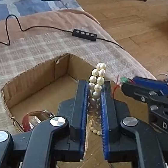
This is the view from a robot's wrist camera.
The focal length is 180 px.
How long would a straight line from the cardboard box seen at <35, 73> to pixel <74, 51> be? (Unit: cm) 16.1 cm
How far into the scene is the cardboard box seen at <35, 73>, counting from the camera? (Unit: cm) 32.7 cm
Estimate how far from the lens pixel <74, 51> is. (Unit: cm) 45.9 cm
Depth check: which is nearer the camera, pixel <123, 24> or pixel <19, 28>? pixel <19, 28>
Tell me the distance from the viewpoint to pixel <101, 107>. (Unit: cm) 10.6 cm
